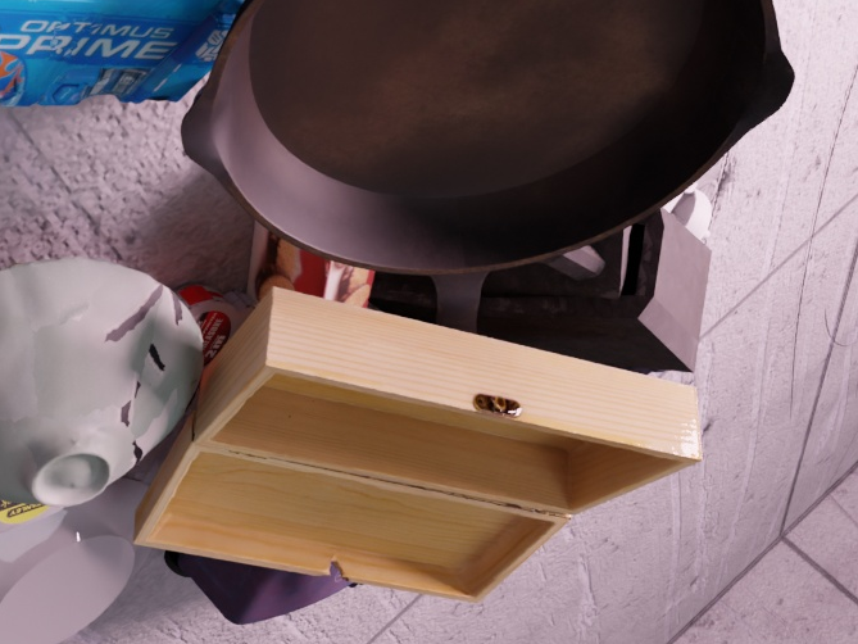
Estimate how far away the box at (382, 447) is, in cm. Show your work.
Edges: (216, 357), (697, 461)
Actual size: about 28.8 cm
Apparent size = sqrt((697 - 216)^2 + (461 - 357)^2) = 492 px
Focal length: about 1180 px
Distance from the camera = focal length * actual size / apparent size = 1180 * 28.8 / 492 = 69.1 cm
